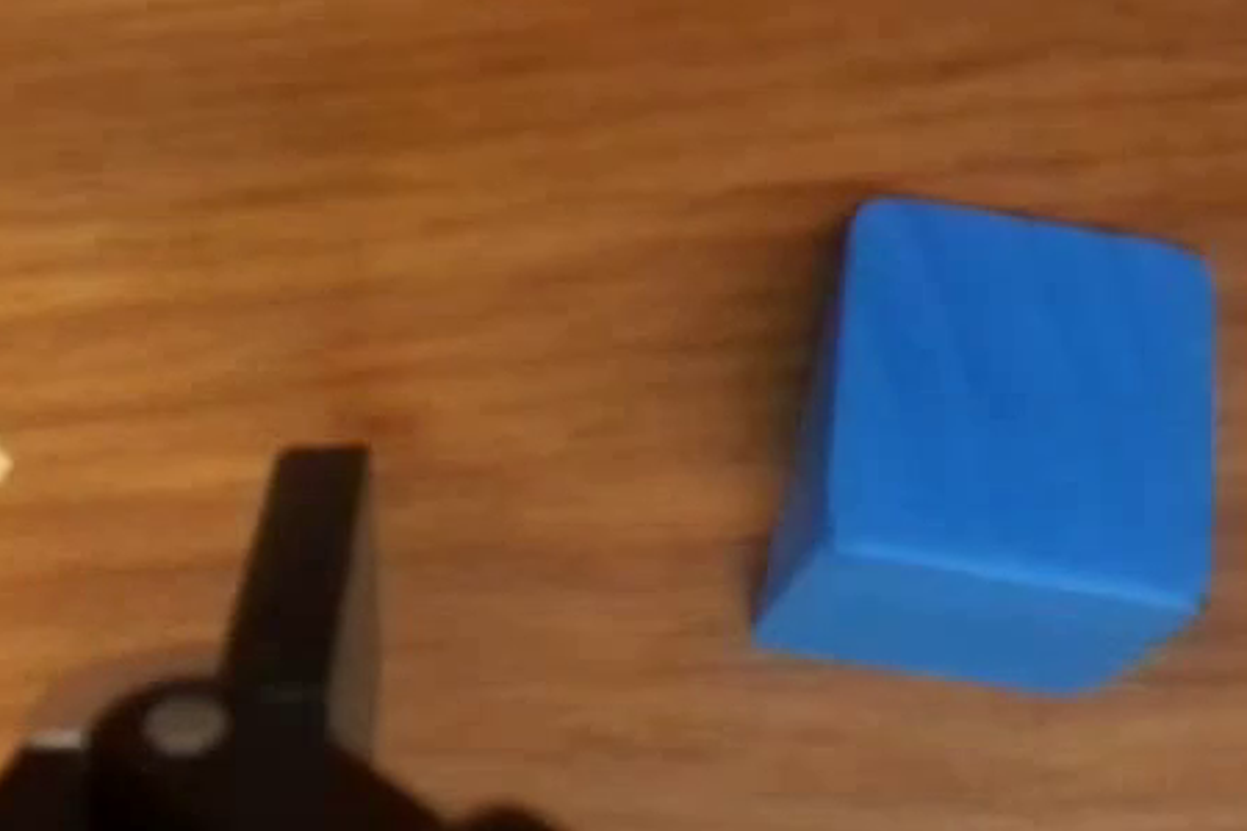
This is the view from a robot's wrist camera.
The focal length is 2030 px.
For a two-finger grasp, how wide is the blue block at pixel (1021,430)?
Answer:
The blue block at pixel (1021,430) is roughly 31 mm across.
